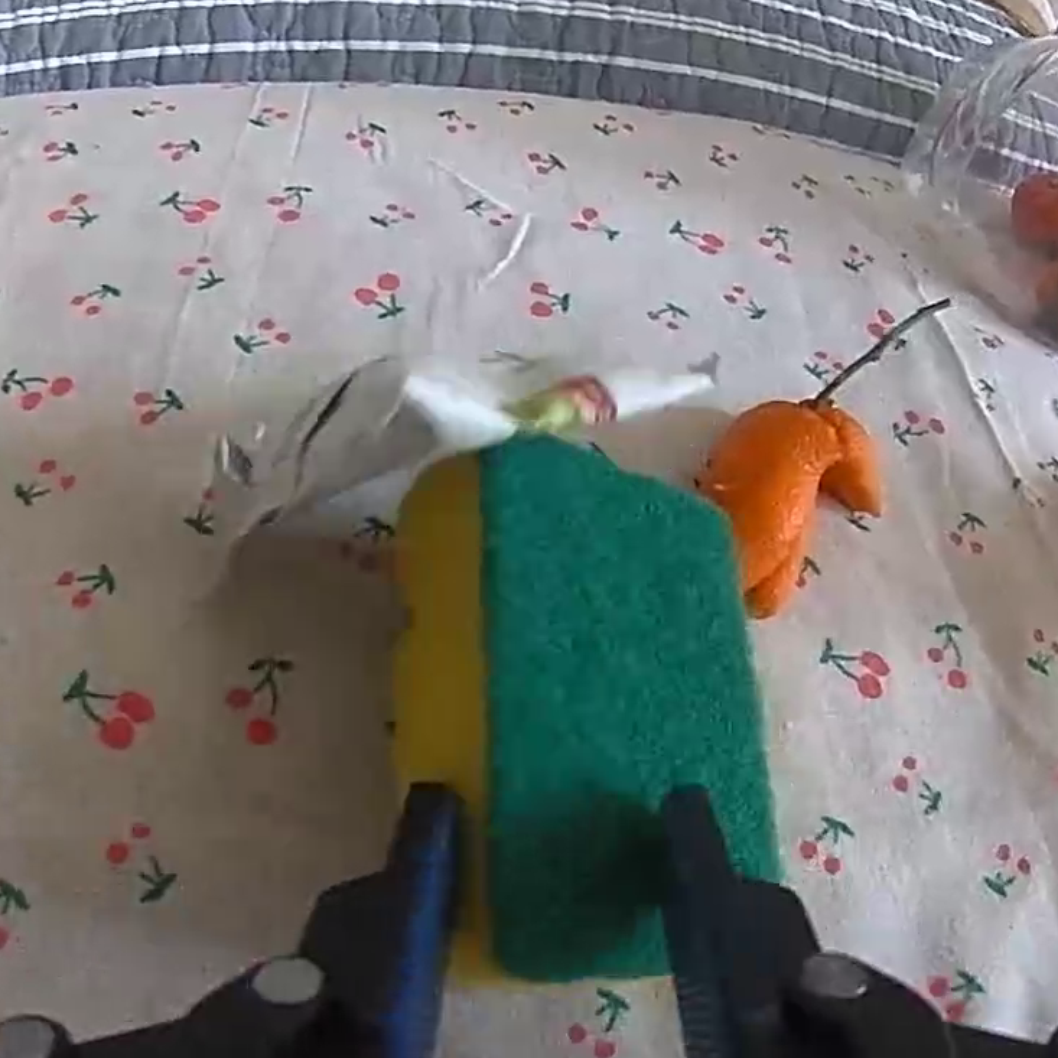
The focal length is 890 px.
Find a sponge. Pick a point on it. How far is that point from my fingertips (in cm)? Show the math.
Where the fingertips would meet: pixel (556, 823), depth ≈ 13.1 cm
Sponge: pixel (575, 669), depth ≈ 12.9 cm
Forward = object depth - fingertip depth = 12.9 - 13.1 = -0.2 cm
Right of the fingertips ≈ 0.3 cm
Down from the fingertips ≈ -2.4 cm
Distance = √(forward² + right² + down²) = √((-0.2)² + 0.3² + (-2.4)²) = 2.4 cm
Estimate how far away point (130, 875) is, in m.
0.134
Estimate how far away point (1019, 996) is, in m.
0.157
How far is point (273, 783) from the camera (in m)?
0.150
